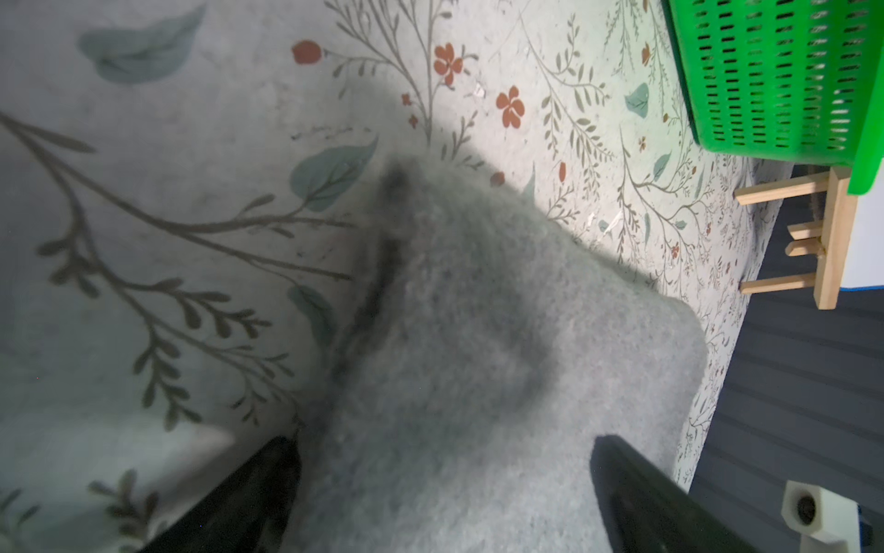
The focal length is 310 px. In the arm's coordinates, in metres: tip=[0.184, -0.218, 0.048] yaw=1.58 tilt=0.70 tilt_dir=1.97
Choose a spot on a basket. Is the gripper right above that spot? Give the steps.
Basket: pixel (778, 62)
Spot straight below the gripper: (387, 394)
Gap right in the image ≈ 0.221 m
Gap up in the image ≈ 0.140 m
Image right, in the arm's axes = (cos(yaw), sin(yaw)) = (cos(1.58), sin(1.58)) = (-0.009, 1.000)
Image up, in the arm's axes = (-sin(yaw), cos(yaw)) = (-1.000, -0.009)
Move = gap right * image right + gap up * image up = 0.221 * (-0.009, 1.000) + 0.140 * (-1.000, -0.009) = (-0.142, 0.220) m
Target = tip + move = (0.184, -0.218) + (-0.142, 0.220) = (0.042, 0.002) m
Distance to move = sqrt((-0.142)^2 + 0.220^2) = 0.262 m
Lined up (within 0.02 m)? 0.262 >= 0.02, so no
